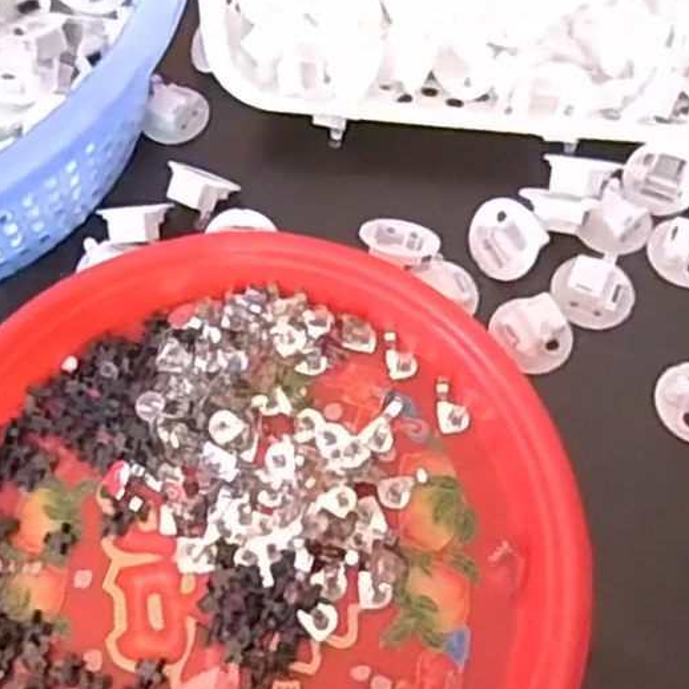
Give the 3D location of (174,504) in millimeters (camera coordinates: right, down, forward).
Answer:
(-64, 60, 341)

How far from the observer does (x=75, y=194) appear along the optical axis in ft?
1.182

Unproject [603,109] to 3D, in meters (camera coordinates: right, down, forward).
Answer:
(0.112, -0.102, 0.394)

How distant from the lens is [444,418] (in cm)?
35.8

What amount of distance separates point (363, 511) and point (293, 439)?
38 mm

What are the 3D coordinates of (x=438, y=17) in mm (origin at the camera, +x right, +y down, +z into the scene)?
(40, -140, 383)

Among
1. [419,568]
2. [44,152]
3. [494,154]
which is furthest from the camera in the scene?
[494,154]

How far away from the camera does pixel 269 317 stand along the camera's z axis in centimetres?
37.4

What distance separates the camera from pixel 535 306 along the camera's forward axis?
366mm

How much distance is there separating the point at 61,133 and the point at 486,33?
7.30 inches

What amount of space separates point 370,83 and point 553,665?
0.244m

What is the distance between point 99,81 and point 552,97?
0.636 ft

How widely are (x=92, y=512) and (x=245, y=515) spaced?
0.059 m

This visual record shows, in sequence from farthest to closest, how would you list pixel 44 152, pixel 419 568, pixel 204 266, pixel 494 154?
pixel 494 154 > pixel 204 266 > pixel 419 568 > pixel 44 152

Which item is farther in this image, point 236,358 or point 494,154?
point 494,154

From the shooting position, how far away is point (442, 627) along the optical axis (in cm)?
32.4

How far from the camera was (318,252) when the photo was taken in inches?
14.76

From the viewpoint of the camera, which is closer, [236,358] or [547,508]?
[547,508]

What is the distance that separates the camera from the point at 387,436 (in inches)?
13.80

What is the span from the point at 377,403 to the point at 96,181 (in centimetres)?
15.0

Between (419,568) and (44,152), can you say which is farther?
(419,568)

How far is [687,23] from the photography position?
383mm

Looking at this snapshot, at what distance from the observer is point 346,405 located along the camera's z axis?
1.172 ft
